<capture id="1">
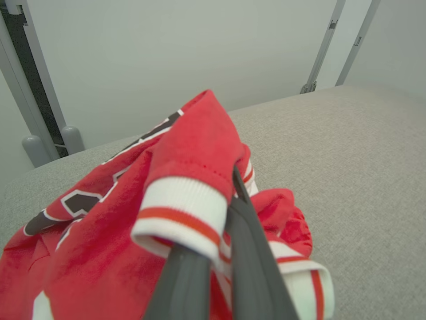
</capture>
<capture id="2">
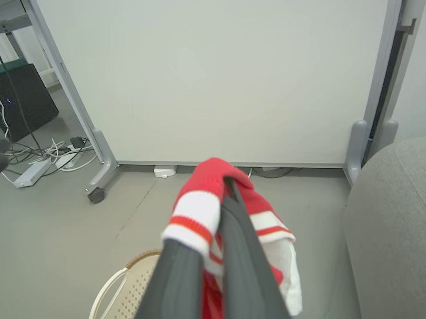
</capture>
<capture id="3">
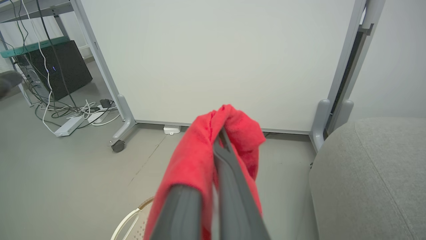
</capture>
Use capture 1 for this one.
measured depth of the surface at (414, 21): 65.5 cm
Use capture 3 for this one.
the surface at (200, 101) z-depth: 76.1 cm
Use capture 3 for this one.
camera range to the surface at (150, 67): 71.7 cm
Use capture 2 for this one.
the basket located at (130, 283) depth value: 45.8 cm
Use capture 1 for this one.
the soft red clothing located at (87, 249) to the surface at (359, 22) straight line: 113.4 cm
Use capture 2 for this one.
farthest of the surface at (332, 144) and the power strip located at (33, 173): the power strip located at (33, 173)
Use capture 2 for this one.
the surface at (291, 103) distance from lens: 64.9 cm
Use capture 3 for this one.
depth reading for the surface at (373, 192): 23.9 cm
